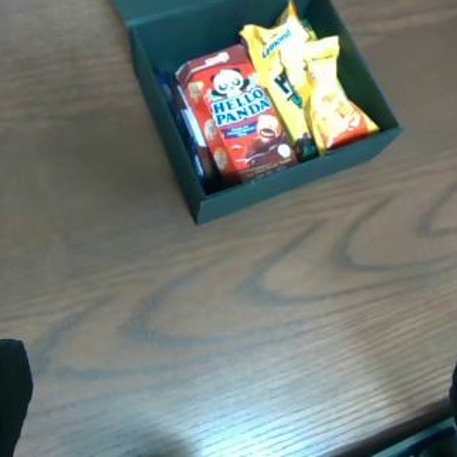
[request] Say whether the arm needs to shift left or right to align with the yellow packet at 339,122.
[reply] right
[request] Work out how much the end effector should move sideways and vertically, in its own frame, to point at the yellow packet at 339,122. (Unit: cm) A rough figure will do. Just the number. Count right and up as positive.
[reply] 10, -5
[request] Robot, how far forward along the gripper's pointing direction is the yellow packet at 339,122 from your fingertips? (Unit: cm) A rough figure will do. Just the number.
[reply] 35
